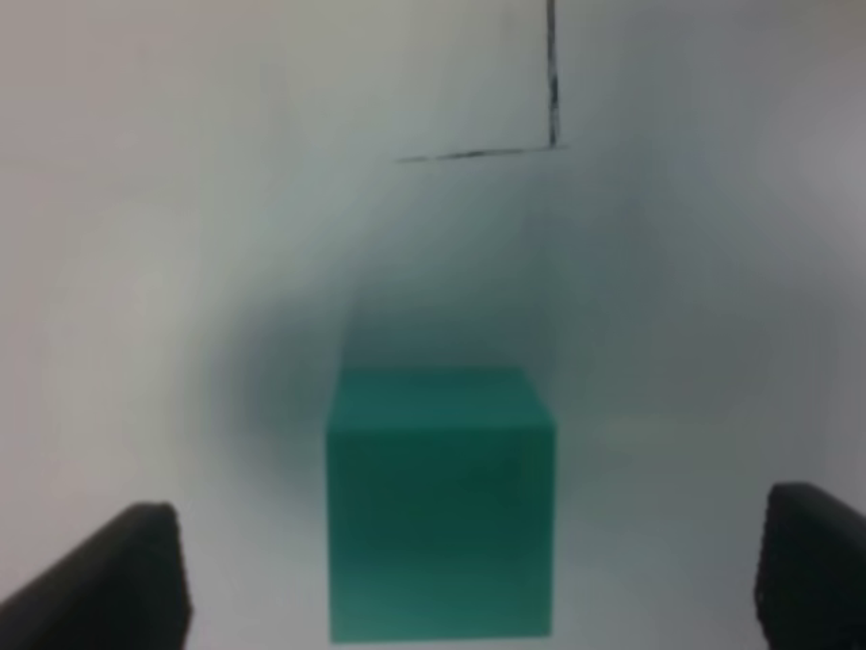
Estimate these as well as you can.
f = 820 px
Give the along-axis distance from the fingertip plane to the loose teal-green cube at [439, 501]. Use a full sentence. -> The loose teal-green cube at [439, 501] lies ahead of the gripper tips, along the gripper axis, by 0.017 m.
